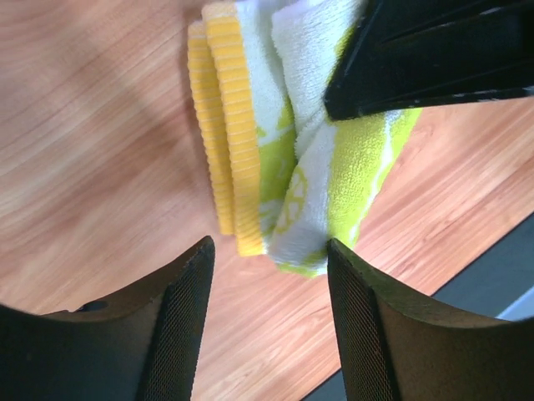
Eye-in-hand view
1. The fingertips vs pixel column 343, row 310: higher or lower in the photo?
The fingertips are higher in the photo.
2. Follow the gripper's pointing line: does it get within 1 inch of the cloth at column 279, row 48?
No
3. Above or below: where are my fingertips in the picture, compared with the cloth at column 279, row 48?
The fingertips appear below the cloth at column 279, row 48 in the picture.
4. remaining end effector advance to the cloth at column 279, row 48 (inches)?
Measured along the approach axis, the fingertips are short of the cloth at column 279, row 48 by 2.0 inches.
